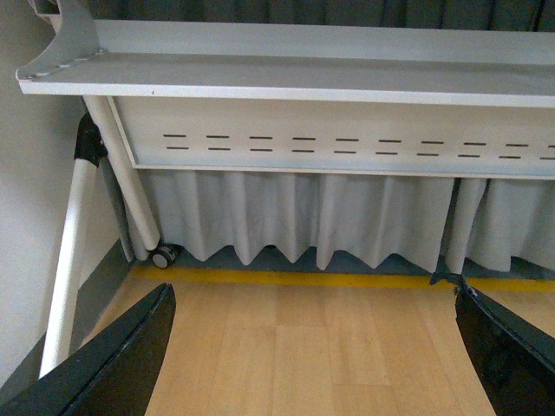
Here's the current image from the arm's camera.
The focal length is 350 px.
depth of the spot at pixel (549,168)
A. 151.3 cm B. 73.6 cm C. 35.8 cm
B
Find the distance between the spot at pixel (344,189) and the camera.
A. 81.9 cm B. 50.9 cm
A
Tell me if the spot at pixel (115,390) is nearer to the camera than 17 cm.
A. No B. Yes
B
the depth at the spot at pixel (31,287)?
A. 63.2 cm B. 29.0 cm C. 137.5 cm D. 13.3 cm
A
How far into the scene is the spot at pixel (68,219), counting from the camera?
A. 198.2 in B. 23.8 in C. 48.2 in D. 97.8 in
B
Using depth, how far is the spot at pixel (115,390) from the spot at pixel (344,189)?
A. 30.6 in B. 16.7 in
A
